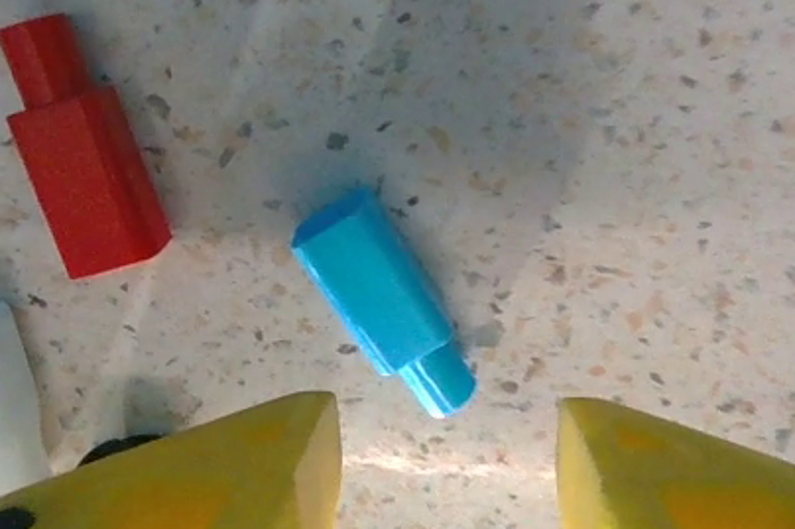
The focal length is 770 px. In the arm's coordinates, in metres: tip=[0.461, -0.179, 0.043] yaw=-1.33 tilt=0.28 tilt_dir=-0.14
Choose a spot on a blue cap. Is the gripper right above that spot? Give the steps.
Blue cap: at (351, 250)
Where the gripper would land: (434, 363)
Gap right in the picture: about -0.011 m
Gap up in the picture: about 0.018 m
Picture right, in the arm's axes = (cos(yaw), sin(yaw)) = (cos(-1.33), sin(-1.33)) = (0.238, -0.971)
Picture up, in the arm's axes = (-sin(yaw), cos(yaw)) = (0.971, 0.238)
Move = gap right * picture right + gap up * picture up = -0.011 * (0.238, -0.971) + 0.018 * (0.971, 0.238) = (0.015, 0.015) m
New position = tip + move = (0.461, -0.179) + (0.015, 0.015) = (0.476, -0.164) m
Distance to move = sqrt(0.015^2 + 0.015^2) = 0.021 m
Lined up (within 0.02 m)? 0.021 >= 0.02, so no
